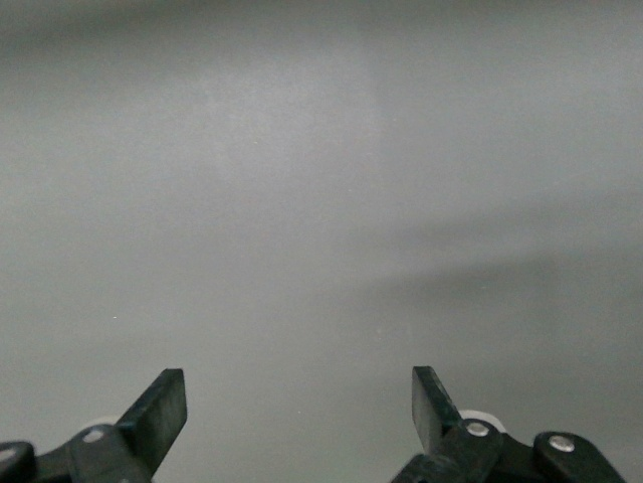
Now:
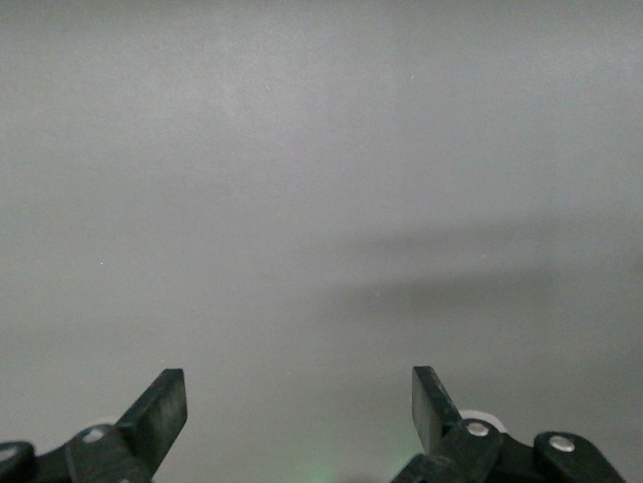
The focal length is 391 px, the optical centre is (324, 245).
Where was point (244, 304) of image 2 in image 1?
[251, 349]
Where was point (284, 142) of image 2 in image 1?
[276, 192]
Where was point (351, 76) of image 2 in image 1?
[334, 125]
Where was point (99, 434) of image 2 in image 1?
on the gripper
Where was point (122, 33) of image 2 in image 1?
[117, 105]
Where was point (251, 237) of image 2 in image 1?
[252, 285]
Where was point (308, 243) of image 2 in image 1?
[308, 286]
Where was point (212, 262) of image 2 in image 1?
[217, 310]
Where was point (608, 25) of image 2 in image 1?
[588, 52]
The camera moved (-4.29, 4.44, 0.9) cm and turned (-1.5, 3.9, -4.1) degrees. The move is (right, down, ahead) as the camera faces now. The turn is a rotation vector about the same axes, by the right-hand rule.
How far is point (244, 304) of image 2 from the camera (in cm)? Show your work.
In image 1: (251, 349)
Lens distortion: small
Without the rotation = (251, 349) rotated by (1.5, -3.9, 4.1) degrees = (217, 333)
Parallax in y = 333 - 304 = 29 px
Pixels from centre = 333 - 245 = 88 px
Depth = (focal length * move down - pixels from centre * move ahead) / parallax = (391 * 4.44 - 88 * 0.9) / 29 = (1736.04 - 79.2) / 29 = 1656.84 / 29 = 57.1 cm
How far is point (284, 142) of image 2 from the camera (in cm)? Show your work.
In image 1: (276, 192)
Lens distortion: small
Without the rotation = (276, 192) rotated by (1.5, -3.9, 4.1) degrees = (253, 177)
Parallax in y = 177 - 142 = 35 px
Pixels from centre = 177 - 245 = -68 px
Depth = (focal length * move down - pixels from centre * move ahead) / parallax = (391 * 4.44 - (-68) * 0.9) / 35 = (1736.04 - (-61.2)) / 35 = 1797.24 / 35 = 51.3 cm
